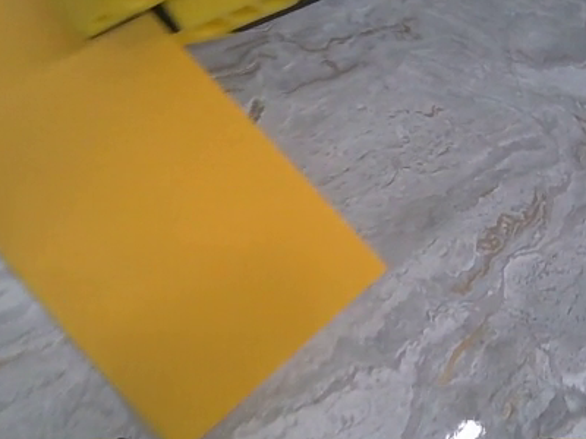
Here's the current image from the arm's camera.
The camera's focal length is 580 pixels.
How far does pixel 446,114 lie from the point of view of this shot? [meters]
0.280m
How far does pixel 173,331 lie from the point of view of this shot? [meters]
0.189m
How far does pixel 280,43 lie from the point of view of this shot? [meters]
0.271m
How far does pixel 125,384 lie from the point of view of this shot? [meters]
0.192m
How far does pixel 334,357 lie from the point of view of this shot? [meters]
0.217m
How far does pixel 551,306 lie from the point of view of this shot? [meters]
0.252m
